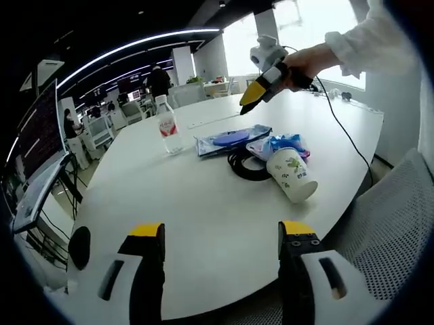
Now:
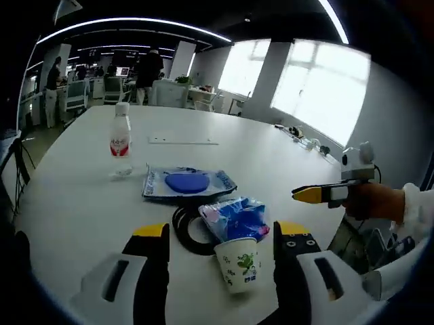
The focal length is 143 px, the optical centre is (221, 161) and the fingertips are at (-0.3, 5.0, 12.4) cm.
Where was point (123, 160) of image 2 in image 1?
[174, 137]
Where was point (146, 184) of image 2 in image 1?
[199, 148]
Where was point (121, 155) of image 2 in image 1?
[171, 133]
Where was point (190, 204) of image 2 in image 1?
[239, 151]
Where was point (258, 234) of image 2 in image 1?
[301, 156]
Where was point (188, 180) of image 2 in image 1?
[231, 136]
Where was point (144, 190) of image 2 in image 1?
[199, 152]
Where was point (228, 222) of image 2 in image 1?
[272, 145]
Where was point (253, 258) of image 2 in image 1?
[299, 160]
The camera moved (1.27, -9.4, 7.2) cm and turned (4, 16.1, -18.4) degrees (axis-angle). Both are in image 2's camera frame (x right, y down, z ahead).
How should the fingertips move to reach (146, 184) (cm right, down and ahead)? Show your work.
Match in image 1: (199, 148)
Lens distortion: too large to triangulate
Estimated depth ≈ 28.0 cm
Right of the camera ≈ -16.3 cm
Down from the camera ≈ 5.1 cm
From the fingertips = (right, down, depth) − fingertips = (-16.3, 5.1, 28.0) − (-0.3, 5.0, 12.4) = (-16.0, 0.1, 15.6) cm
Would closing now pinch that exact spot? no
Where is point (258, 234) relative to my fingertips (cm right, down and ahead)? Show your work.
Match in image 1: (301, 156)
Lens distortion: too large to triangulate
Estimated depth ≈ 25.6 cm
Right of the camera ≈ 7.6 cm
Down from the camera ≈ 14.9 cm
From the fingertips = (right, down, depth) − fingertips = (7.6, 14.9, 25.6) − (-0.3, 5.0, 12.4) = (7.9, 9.9, 13.2) cm
Would closing now pinch that exact spot? no
